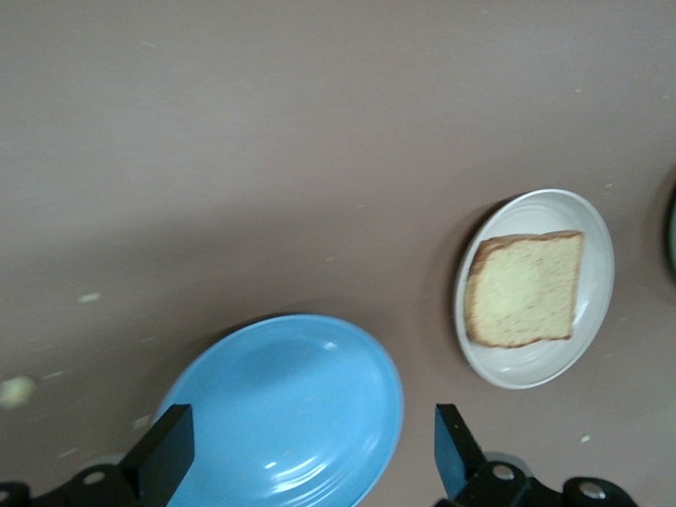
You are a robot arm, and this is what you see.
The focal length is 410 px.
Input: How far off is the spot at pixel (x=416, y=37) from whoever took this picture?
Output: 33.7 centimetres
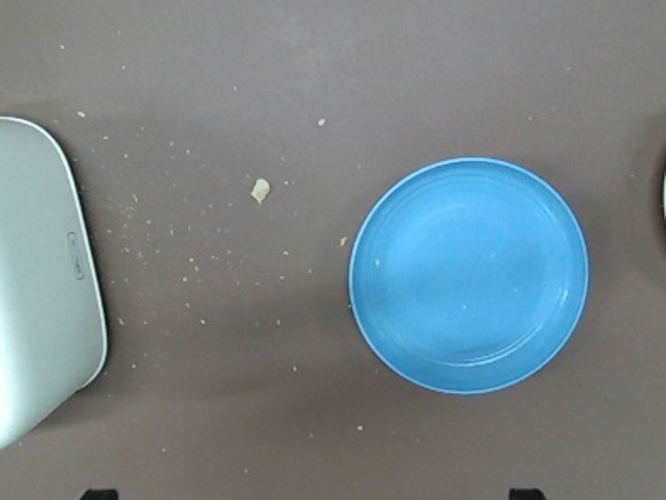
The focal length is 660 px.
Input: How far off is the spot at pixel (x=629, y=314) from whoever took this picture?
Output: 56.6 centimetres
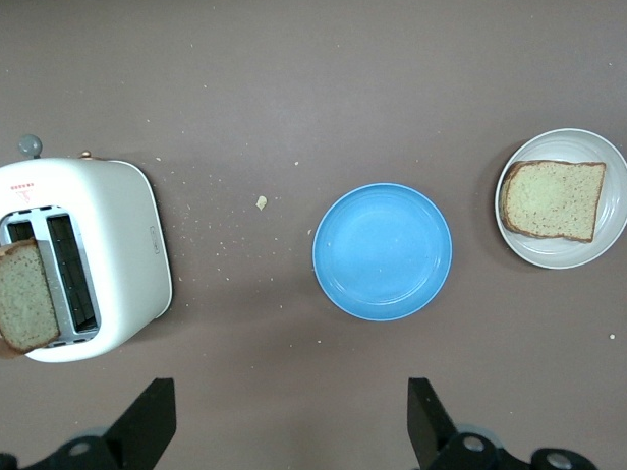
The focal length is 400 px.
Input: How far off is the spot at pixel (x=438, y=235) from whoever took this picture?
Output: 56.9 centimetres
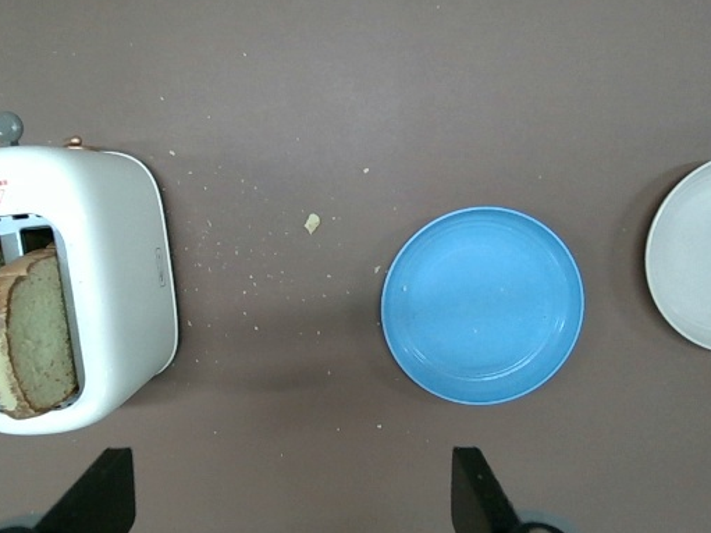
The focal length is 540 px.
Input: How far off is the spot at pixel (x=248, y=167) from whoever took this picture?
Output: 53.8 centimetres
